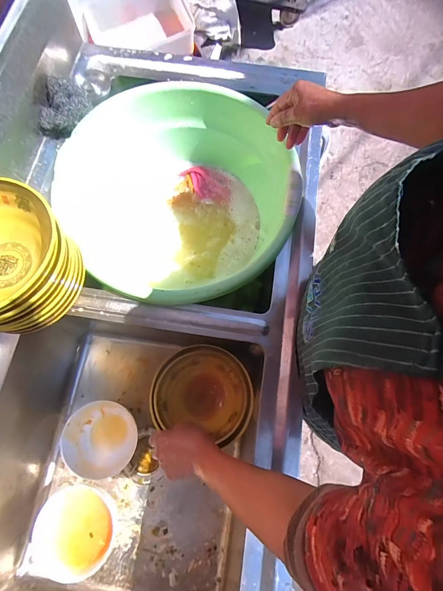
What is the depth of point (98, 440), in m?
0.606
